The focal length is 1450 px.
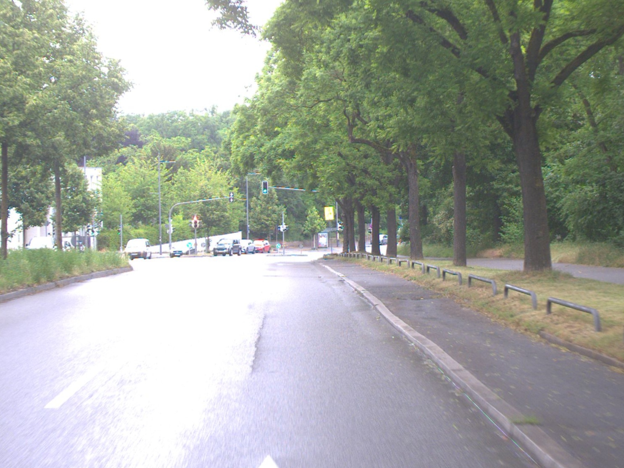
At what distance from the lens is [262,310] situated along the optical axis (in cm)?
2208

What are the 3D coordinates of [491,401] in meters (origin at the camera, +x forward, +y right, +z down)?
(11.16, 1.37, 1.27)

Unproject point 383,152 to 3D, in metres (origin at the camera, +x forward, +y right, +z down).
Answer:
(60.60, 2.97, -3.36)

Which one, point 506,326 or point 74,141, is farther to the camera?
point 74,141

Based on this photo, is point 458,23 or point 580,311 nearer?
point 580,311

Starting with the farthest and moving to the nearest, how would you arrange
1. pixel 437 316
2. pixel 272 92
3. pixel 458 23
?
pixel 272 92, pixel 458 23, pixel 437 316

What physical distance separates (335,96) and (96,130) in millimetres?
17383

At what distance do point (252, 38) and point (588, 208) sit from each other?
27.0 meters

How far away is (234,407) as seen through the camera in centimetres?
1107

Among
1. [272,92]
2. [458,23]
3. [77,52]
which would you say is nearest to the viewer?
[458,23]

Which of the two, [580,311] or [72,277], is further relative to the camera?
[72,277]

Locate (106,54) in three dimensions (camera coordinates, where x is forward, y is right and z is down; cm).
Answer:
(3335, -473, -410)

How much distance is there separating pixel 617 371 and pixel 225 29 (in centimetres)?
1274

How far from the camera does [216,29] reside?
23.9m

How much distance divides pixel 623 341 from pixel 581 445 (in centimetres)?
530

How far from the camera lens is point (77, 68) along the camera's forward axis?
33.6m

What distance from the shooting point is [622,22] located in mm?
25132

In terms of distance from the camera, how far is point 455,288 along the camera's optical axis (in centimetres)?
2763

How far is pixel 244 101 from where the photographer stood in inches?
2412

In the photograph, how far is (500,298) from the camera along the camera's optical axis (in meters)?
22.0

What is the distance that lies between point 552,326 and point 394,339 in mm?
1850

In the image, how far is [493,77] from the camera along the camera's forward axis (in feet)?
83.3

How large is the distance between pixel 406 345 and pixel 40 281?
1421 centimetres
